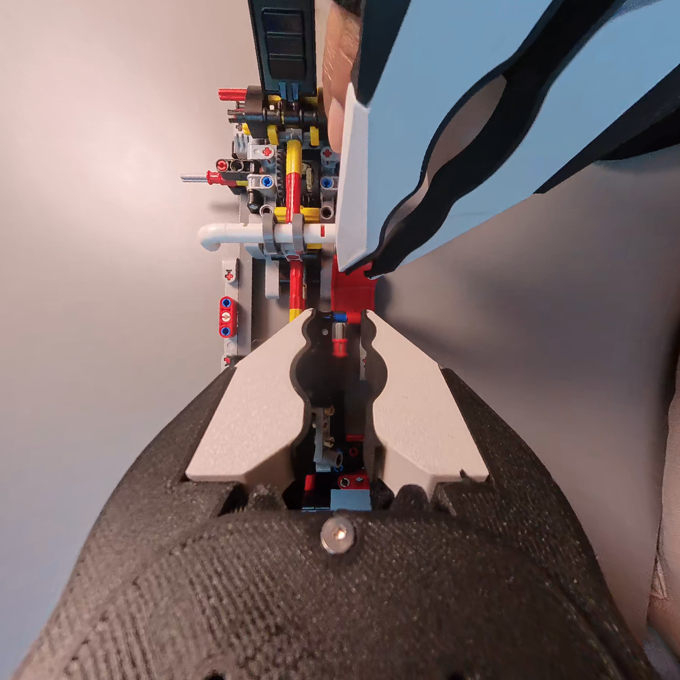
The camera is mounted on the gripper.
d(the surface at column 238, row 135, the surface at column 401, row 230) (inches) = 4
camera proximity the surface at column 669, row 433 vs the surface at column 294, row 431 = surface at column 294, row 431
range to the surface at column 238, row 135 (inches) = 6
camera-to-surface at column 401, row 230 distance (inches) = 4
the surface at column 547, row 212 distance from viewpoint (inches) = 7
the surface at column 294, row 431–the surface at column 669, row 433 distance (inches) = 9
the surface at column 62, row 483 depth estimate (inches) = 7
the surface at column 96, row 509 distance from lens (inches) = 7
